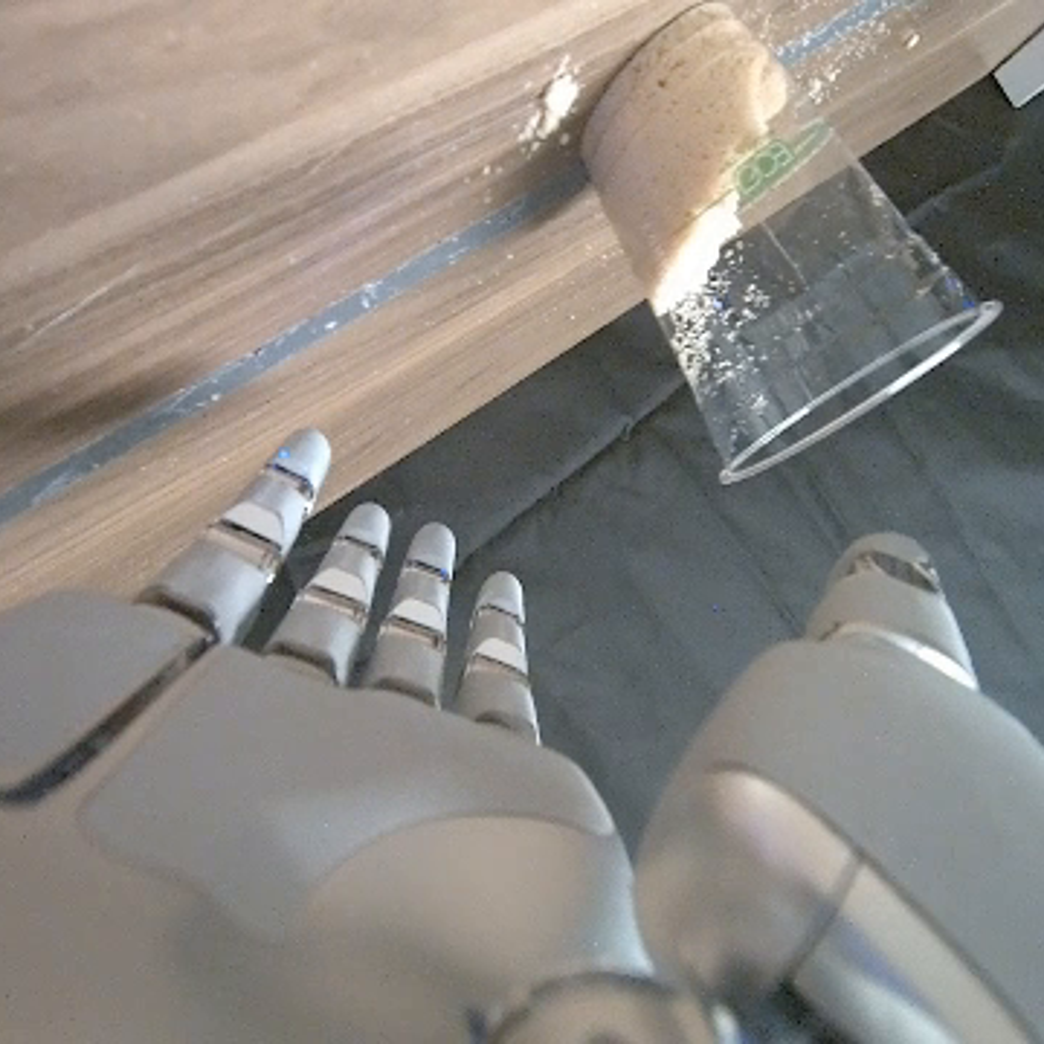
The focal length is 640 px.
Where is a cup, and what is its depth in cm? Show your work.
Pixel: (813, 308)
Endpoints: (597, 103), (874, 408)
Size in pixels = sqrt((874 - 597)^2 + (408 - 103)^2) = 412 px
True size ≈ 12.8 cm
Depth = focal length * true size / size in pixels = 640 * 12.8 / 412 = 19.9 cm
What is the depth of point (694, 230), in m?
0.21
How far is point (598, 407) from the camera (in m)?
0.55
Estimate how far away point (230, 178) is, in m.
0.14
